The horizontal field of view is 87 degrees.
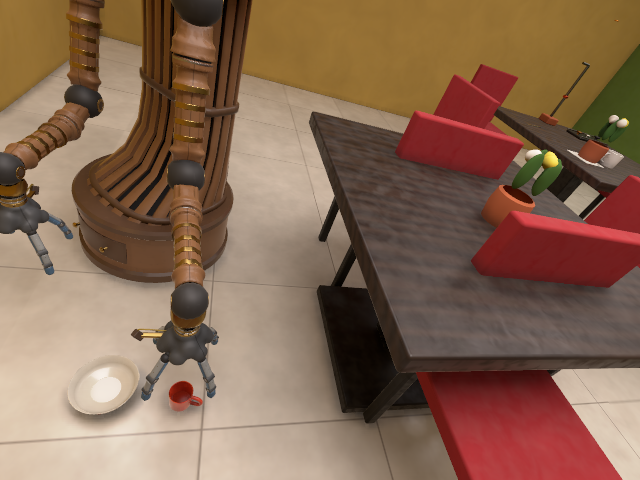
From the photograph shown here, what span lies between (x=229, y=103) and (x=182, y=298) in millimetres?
770

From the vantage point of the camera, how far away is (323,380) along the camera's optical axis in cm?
127.3

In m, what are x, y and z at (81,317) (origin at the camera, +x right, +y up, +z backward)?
(-0.829, -0.269, -1.175)

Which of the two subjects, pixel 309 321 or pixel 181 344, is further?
pixel 309 321

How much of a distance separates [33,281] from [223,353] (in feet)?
2.399

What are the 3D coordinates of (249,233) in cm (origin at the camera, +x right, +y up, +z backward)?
(-36.9, 3.4, -176.6)

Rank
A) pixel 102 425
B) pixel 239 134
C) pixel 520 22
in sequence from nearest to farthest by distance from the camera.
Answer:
pixel 102 425
pixel 239 134
pixel 520 22

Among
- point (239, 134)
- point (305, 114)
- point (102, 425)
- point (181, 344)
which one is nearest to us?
point (181, 344)

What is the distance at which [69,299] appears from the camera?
1.210 meters

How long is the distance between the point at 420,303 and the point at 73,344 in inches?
44.13

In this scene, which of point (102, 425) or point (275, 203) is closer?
point (102, 425)

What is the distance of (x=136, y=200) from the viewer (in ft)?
4.054

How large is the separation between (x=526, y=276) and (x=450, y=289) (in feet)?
0.801

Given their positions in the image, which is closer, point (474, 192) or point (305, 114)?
point (474, 192)

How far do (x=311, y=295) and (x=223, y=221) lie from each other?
1.706 feet

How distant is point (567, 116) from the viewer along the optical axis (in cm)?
477.3

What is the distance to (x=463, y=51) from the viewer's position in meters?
3.928

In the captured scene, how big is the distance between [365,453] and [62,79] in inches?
117.25

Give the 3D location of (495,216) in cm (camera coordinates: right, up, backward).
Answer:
(49.2, 6.6, -94.7)

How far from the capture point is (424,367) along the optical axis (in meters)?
0.552

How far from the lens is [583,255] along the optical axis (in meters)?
0.771

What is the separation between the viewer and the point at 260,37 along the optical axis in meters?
3.483

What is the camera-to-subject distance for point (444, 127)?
3.571 ft
